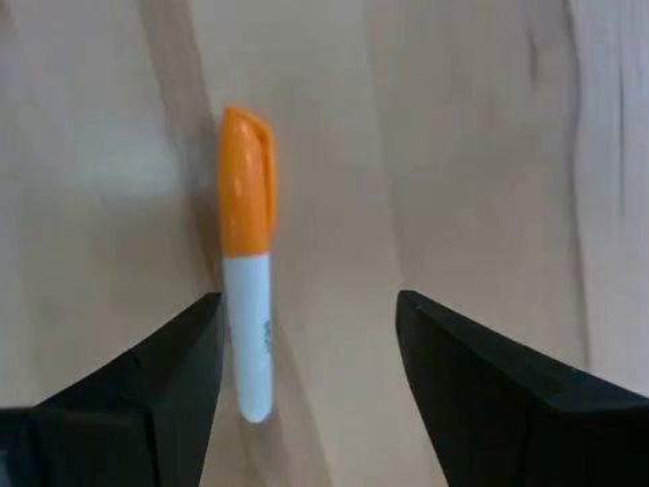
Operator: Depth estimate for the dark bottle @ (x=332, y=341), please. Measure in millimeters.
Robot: can't see any dark bottle
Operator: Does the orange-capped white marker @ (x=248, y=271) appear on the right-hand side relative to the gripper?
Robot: no
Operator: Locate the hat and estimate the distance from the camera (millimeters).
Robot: not in view
